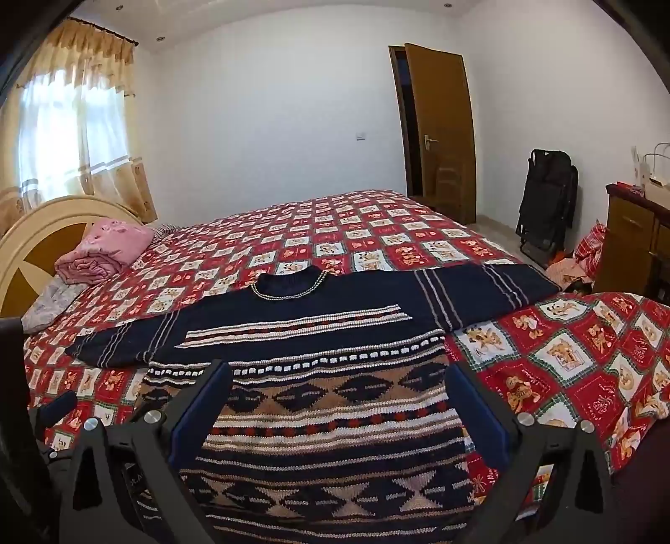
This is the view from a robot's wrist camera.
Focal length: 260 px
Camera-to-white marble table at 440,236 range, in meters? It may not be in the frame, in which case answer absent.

absent

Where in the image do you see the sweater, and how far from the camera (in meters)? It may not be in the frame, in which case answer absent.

318,334, 0.38 meters

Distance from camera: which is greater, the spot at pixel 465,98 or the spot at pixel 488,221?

The spot at pixel 488,221.

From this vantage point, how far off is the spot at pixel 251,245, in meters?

0.85 meters.

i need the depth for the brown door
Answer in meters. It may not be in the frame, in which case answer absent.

2.01 meters.

